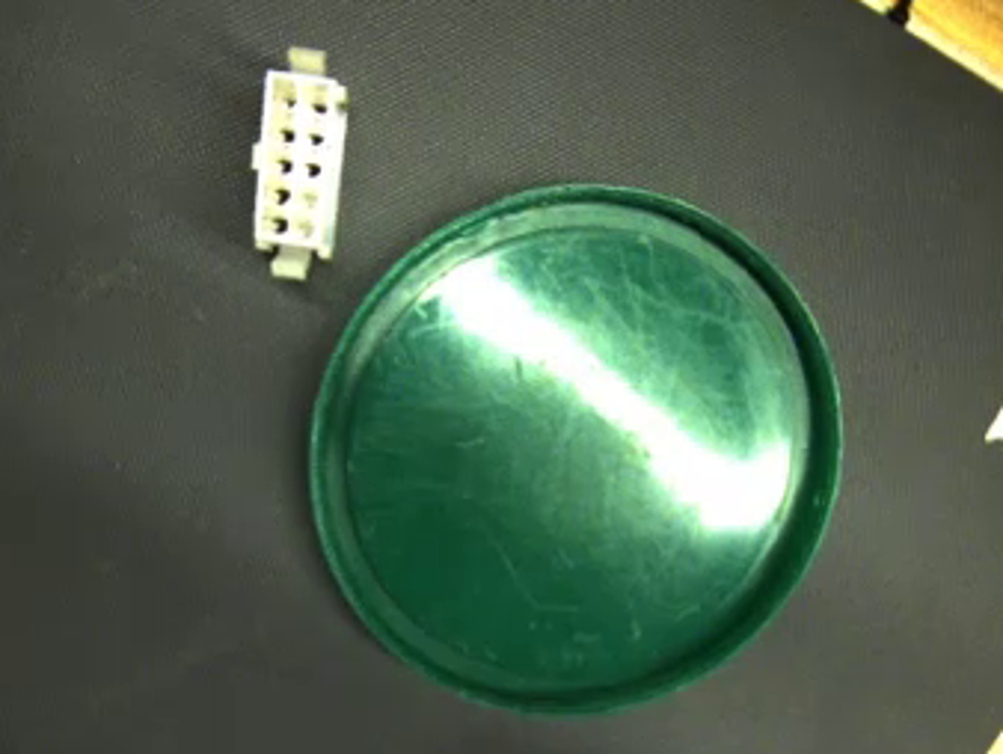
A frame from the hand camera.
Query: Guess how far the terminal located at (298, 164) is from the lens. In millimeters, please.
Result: 247 millimeters
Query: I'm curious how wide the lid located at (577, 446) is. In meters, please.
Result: 0.08 meters
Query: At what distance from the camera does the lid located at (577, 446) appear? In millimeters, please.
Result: 263 millimeters
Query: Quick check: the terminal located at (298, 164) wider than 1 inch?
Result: no
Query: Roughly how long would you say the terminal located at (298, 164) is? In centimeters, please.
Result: 3 centimeters
